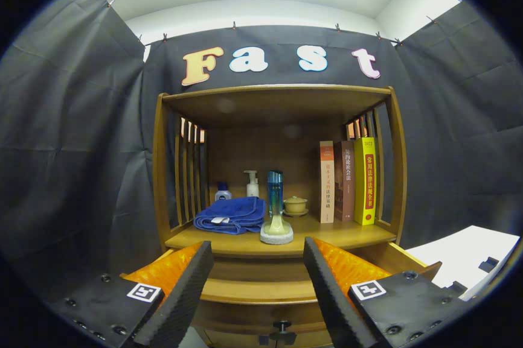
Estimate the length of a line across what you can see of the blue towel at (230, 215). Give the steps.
Actual size ~ 20.5 cm
Edge pixels: (194, 219), (266, 213)
Size in the image = sqrt((266 - 194)**2 + (219 - 213)**2) = 72 px
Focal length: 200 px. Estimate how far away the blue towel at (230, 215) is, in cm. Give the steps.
Distance from the camera = focal length * actual size / size in the image = 200 * 20.5 / 72 = 56.9 cm
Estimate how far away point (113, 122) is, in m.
0.928
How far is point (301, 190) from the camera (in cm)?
73.3
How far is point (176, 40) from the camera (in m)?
1.375
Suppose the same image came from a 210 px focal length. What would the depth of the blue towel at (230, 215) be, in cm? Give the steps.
Distance from the camera = focal length * actual size / size in the image = 210 * 20.5 / 72 = 59.8 cm
